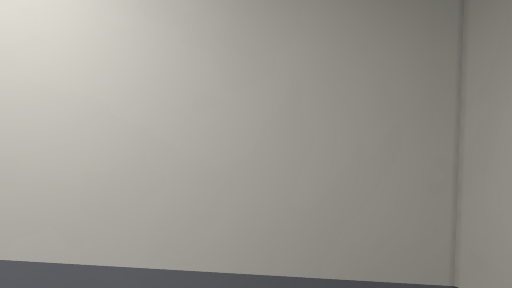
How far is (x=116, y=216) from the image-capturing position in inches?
55.68

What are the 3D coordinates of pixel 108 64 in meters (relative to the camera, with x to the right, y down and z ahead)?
(-0.476, -0.257, 1.456)

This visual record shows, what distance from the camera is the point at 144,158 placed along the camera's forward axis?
1.447 meters

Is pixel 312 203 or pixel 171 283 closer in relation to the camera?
pixel 171 283

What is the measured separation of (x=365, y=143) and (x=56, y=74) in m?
1.053

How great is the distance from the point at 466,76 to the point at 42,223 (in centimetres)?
153.2

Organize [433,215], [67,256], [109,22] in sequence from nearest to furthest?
[67,256] < [109,22] < [433,215]

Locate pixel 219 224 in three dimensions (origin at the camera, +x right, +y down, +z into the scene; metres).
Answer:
(-0.119, 0.262, 1.470)

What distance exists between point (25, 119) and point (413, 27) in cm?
137.3

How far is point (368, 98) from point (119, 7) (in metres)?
0.906

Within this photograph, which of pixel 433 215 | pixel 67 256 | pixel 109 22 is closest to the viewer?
pixel 67 256

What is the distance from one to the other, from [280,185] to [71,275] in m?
0.711

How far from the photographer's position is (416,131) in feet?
5.353

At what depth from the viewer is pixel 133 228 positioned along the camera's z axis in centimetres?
142.0

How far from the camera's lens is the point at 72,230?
1387mm

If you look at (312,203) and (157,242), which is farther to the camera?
(312,203)

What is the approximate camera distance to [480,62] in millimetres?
1586

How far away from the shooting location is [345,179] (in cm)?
156.4

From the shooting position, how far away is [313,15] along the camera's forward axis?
1.603 m

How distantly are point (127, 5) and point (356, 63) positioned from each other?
0.812 meters

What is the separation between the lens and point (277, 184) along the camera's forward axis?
1519mm

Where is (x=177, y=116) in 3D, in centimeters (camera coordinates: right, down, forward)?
(-25.8, -9.0, 148.0)

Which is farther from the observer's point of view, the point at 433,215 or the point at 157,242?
the point at 433,215
